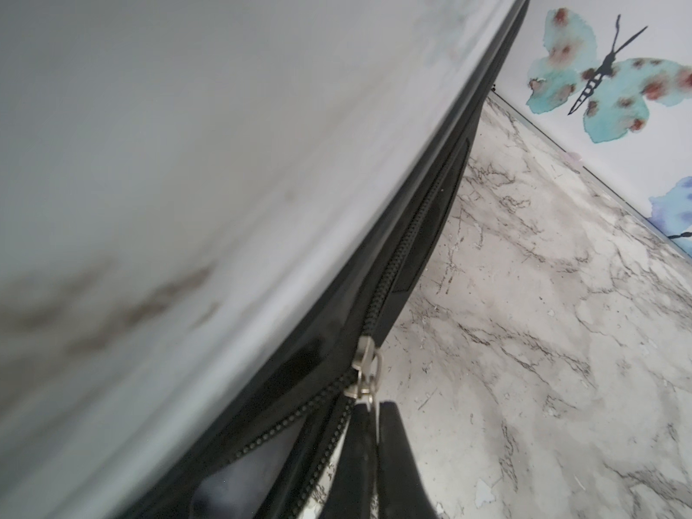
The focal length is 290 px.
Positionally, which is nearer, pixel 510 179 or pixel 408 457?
pixel 408 457

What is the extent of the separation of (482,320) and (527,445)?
3.50 inches

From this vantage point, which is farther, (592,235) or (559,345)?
(592,235)

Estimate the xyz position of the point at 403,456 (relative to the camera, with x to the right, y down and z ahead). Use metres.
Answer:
(0.015, 0.045, 0.071)

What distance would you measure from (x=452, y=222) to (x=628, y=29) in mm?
223

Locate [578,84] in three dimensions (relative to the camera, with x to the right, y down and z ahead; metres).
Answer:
(0.244, -0.171, 0.283)

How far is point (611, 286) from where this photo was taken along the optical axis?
0.260 metres

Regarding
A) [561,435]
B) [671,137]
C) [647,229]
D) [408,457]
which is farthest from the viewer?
[647,229]

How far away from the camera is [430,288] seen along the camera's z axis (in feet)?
0.766

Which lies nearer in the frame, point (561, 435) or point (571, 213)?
point (561, 435)

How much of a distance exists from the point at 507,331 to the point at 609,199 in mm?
205

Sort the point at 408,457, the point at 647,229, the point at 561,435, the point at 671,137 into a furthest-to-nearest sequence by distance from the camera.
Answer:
the point at 647,229, the point at 671,137, the point at 561,435, the point at 408,457

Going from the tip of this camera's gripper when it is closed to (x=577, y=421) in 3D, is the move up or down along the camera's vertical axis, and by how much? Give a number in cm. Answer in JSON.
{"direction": "down", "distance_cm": 6.9}

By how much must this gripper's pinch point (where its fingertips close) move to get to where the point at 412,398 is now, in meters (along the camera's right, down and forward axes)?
(0.040, 0.043, 0.111)

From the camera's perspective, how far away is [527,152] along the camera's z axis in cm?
29.8

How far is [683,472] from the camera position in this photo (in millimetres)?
215

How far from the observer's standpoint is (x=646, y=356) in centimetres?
24.2

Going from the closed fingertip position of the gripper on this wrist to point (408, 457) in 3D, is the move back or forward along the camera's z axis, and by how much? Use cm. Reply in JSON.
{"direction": "back", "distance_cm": 2.4}

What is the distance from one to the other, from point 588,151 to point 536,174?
88 millimetres

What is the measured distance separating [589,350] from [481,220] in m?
0.140

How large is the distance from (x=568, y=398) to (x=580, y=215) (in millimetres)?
172

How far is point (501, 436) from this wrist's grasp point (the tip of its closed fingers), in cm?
16.9

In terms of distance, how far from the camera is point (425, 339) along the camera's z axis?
22.0 cm

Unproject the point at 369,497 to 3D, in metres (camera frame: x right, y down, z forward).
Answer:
(0.005, 0.048, 0.063)

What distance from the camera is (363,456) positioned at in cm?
7.2

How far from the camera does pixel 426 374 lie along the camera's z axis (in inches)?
8.37

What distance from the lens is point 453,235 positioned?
25.2 cm
